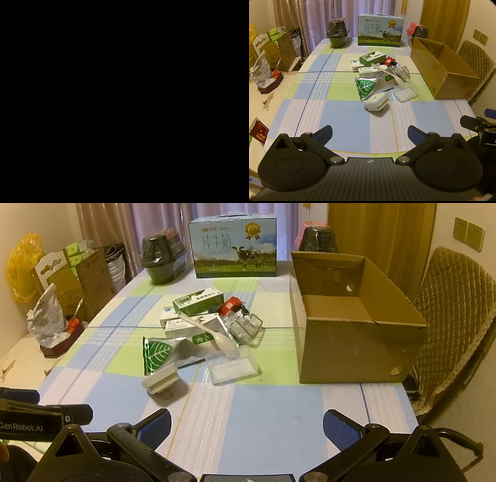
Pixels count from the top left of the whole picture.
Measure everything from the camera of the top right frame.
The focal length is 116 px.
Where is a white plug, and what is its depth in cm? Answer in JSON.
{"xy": [376, 103], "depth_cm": 31.3}
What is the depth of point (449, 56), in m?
0.52
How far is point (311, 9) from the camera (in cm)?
106.8
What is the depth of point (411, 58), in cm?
60.4
